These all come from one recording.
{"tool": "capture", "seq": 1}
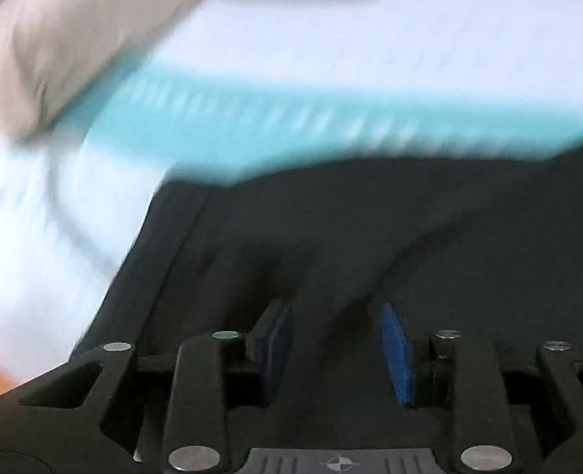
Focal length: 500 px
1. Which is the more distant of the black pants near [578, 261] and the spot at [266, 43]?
the spot at [266, 43]
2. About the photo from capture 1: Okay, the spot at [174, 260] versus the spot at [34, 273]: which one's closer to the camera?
the spot at [174, 260]
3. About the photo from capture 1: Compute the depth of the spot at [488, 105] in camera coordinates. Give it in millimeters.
approx. 293 millimeters
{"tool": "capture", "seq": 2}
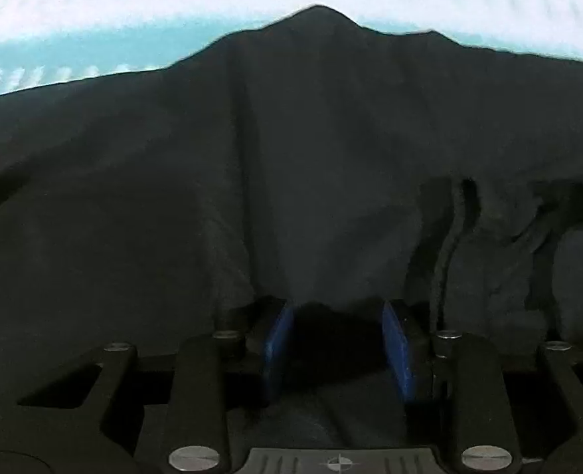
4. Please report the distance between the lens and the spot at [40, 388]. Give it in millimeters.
approx. 83 millimeters
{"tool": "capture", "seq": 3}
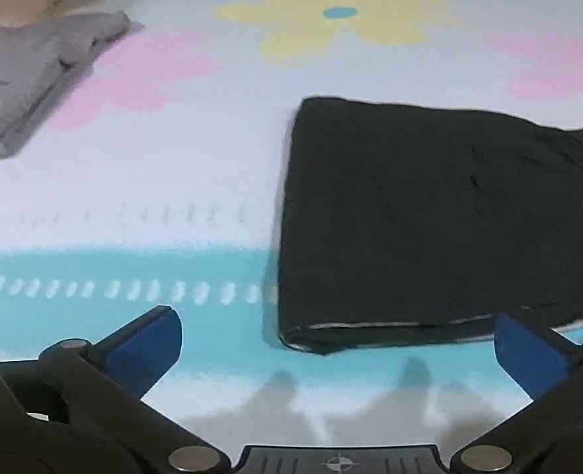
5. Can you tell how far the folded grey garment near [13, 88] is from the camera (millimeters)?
approx. 519 millimeters
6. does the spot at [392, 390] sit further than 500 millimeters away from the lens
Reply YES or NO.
NO
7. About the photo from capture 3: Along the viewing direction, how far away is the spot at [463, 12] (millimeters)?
approx. 626 millimeters
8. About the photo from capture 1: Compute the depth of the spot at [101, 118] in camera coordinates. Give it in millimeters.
approx. 397 millimeters
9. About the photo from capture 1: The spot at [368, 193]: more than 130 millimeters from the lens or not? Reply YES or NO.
YES
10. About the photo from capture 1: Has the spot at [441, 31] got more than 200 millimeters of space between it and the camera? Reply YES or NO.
YES
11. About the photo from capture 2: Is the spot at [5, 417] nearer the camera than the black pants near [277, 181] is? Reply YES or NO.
YES
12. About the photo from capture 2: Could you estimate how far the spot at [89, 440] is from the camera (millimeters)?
approx. 68 millimeters
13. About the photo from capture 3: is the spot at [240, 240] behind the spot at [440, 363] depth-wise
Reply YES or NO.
YES
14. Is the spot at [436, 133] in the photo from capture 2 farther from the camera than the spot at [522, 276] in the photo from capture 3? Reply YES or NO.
NO
